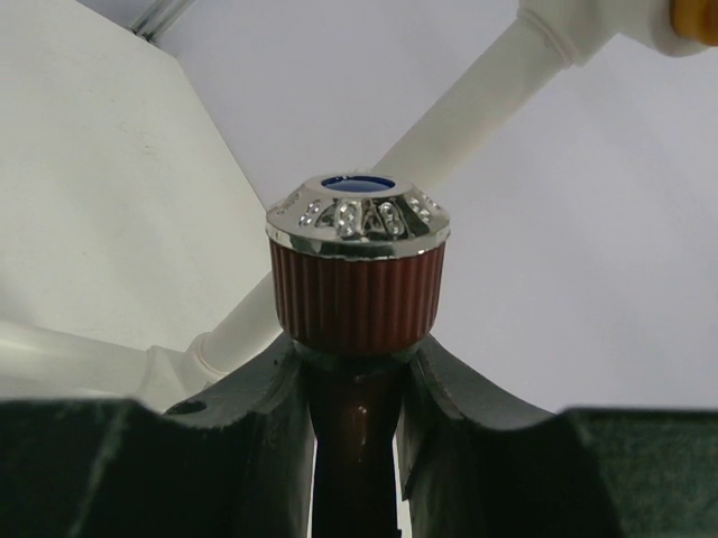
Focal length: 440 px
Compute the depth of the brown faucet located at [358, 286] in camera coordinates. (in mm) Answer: 81mm.
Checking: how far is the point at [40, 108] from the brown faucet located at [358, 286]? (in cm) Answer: 51.1cm.
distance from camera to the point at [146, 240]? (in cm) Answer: 46.3cm.
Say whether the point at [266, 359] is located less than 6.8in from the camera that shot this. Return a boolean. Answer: True
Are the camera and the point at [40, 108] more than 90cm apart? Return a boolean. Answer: False
